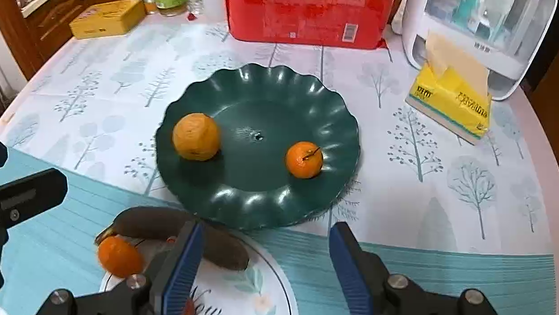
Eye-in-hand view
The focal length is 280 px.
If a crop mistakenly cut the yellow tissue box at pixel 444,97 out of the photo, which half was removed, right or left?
right
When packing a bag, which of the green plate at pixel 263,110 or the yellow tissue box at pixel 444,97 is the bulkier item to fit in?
the green plate
